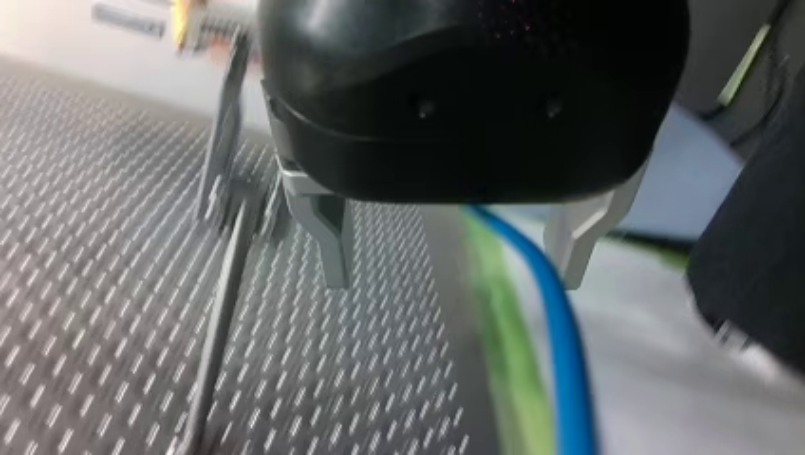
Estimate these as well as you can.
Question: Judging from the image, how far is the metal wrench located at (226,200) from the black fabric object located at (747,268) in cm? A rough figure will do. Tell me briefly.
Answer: About 61 cm apart.

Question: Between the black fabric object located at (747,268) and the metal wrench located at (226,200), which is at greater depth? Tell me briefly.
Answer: Farther: the black fabric object

